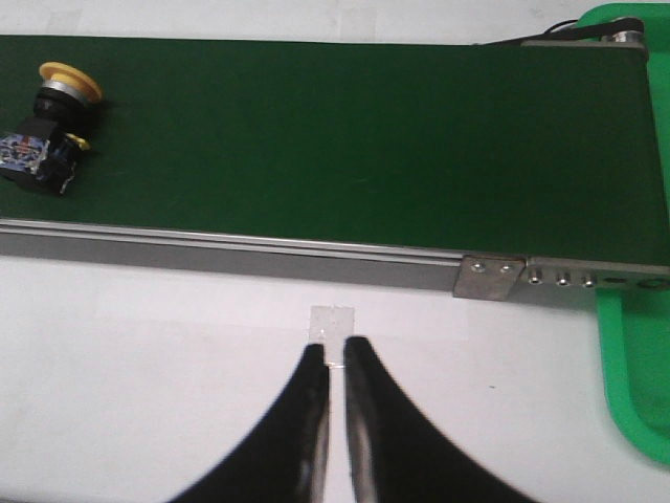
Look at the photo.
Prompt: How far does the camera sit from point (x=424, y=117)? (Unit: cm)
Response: 32.7

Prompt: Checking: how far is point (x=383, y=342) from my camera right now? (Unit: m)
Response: 0.342

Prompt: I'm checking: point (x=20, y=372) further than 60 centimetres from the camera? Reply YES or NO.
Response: NO

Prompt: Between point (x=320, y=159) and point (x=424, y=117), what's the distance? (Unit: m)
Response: 0.071

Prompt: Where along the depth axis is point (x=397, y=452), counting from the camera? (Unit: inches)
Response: 2.8

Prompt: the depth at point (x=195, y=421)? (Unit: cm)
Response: 33.1

